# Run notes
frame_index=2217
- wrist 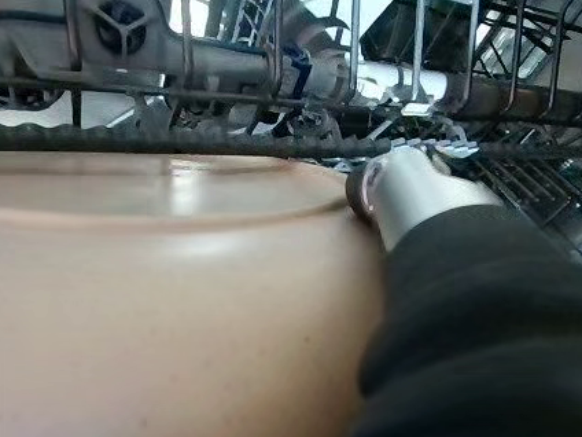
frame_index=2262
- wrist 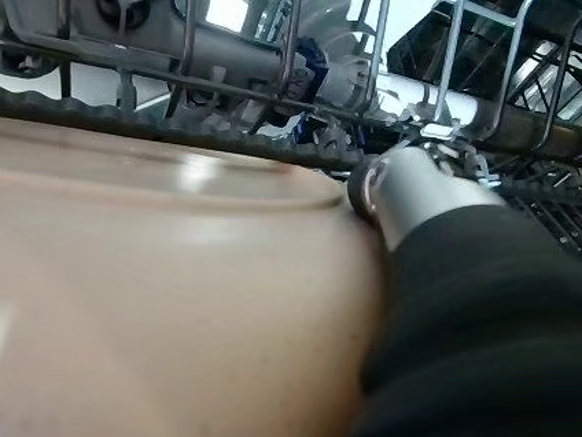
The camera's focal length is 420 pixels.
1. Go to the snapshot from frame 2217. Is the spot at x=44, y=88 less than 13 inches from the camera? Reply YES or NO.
YES
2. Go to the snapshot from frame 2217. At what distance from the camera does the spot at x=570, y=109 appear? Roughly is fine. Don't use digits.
twelve inches
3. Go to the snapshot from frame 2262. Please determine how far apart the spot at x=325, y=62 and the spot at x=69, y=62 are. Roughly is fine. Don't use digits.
four inches
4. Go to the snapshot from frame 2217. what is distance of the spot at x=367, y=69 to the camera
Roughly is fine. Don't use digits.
eight inches
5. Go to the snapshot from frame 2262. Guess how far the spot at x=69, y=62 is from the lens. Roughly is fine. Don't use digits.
six inches
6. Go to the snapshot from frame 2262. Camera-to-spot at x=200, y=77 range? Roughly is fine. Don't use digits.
seven inches
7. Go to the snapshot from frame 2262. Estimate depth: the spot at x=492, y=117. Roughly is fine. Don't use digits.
nine inches
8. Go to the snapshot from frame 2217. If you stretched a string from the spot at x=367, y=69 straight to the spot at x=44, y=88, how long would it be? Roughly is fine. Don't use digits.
five inches
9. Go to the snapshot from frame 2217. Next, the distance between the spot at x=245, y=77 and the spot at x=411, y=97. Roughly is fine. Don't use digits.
three inches
